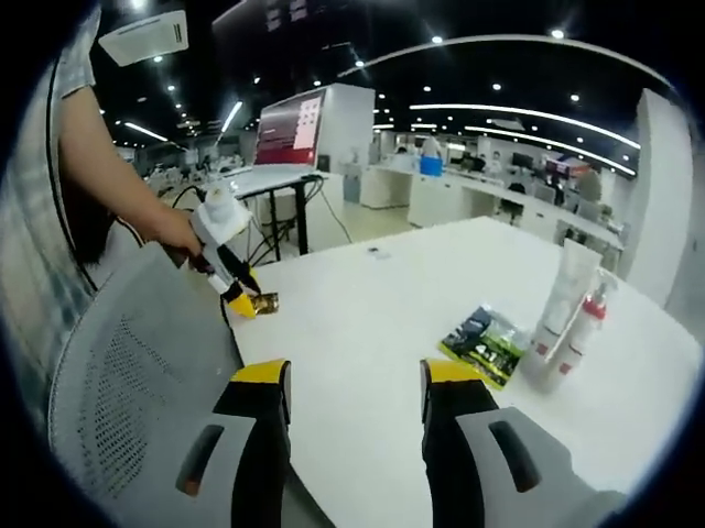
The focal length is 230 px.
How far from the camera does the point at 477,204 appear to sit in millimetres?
2770

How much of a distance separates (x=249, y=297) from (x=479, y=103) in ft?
18.902

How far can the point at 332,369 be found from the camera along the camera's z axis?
0.273 m

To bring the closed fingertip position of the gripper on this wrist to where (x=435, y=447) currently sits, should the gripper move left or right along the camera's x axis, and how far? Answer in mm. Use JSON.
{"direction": "right", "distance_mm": 18}

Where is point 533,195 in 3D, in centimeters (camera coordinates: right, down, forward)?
(309.2, -112.0, 305.2)

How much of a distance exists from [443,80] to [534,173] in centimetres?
271.4

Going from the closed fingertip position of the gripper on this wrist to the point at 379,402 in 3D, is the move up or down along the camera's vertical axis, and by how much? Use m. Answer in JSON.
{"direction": "down", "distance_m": 0.107}

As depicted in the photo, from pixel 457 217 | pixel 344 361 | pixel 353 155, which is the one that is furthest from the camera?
pixel 353 155

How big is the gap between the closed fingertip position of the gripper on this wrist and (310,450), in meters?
0.151

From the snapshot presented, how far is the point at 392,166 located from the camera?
3499 mm

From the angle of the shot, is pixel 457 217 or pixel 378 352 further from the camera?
pixel 457 217

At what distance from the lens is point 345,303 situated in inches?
15.72

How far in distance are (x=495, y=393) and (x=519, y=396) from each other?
4.0 centimetres

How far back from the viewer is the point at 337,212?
2.252 metres

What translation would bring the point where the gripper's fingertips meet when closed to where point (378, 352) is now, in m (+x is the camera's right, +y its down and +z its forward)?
(0.021, 0.072, 0.173)

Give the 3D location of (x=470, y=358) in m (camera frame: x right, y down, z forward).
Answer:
(0.165, 0.140, 0.281)

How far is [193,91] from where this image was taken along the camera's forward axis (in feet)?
9.192

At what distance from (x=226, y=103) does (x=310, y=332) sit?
5813 millimetres

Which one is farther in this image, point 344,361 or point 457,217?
point 457,217

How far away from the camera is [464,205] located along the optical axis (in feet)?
8.579

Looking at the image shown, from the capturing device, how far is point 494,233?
0.808 m

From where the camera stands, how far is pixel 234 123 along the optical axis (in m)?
4.116

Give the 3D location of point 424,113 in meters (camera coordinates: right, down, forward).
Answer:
(1.789, -3.761, 4.959)

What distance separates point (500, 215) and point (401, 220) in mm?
1621

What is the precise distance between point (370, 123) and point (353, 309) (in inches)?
193.86

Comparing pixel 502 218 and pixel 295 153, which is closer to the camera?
pixel 295 153

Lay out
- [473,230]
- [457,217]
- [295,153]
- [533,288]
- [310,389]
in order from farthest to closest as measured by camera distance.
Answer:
1. [457,217]
2. [473,230]
3. [295,153]
4. [533,288]
5. [310,389]
